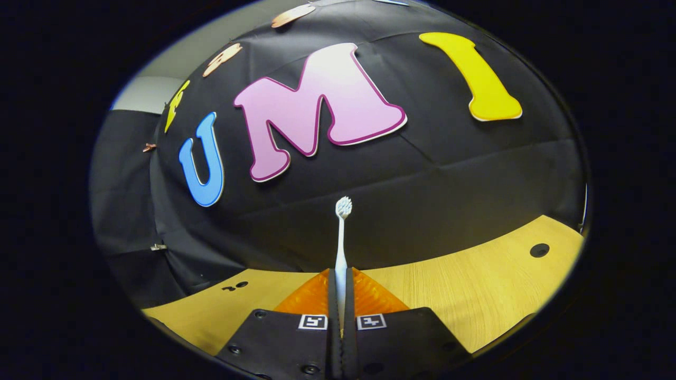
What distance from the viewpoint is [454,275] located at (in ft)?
0.753

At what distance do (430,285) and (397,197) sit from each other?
207mm

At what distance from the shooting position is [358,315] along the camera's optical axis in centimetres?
6.4

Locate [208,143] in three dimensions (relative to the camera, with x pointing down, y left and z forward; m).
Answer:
(-0.182, 0.399, 0.389)

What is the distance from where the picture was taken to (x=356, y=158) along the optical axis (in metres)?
0.306

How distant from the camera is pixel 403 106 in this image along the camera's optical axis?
254mm

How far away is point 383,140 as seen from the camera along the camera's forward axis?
0.930 ft

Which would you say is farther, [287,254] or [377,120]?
[287,254]

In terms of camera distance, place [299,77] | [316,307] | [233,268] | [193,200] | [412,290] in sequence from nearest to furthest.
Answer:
1. [316,307]
2. [412,290]
3. [299,77]
4. [193,200]
5. [233,268]

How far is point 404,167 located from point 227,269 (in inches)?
33.02

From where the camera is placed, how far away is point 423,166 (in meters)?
0.276

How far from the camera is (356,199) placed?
0.331 m

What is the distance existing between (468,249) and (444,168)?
0.727ft

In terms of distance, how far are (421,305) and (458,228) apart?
193 mm

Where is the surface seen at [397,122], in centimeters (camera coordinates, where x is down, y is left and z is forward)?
(-14.7, -10.7, 26.6)

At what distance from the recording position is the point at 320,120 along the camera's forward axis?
30.1 centimetres

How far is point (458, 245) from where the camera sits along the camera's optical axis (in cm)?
29.7

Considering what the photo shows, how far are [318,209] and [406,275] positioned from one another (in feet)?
0.840

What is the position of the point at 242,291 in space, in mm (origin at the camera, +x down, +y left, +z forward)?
(356, 310, 402)

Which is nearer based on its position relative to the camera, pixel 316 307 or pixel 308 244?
pixel 316 307

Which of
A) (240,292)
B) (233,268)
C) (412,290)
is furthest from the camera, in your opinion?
(233,268)

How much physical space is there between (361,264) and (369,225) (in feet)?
0.439

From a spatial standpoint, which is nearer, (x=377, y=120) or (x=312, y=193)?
(x=377, y=120)
